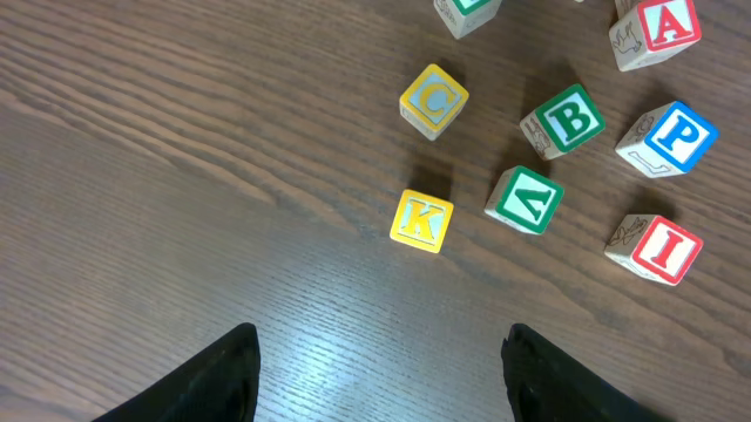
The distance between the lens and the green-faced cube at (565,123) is 21.3 centimetres.
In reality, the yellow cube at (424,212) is 2.9 centimetres wide.
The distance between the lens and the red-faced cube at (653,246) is 20.9 centimetres.
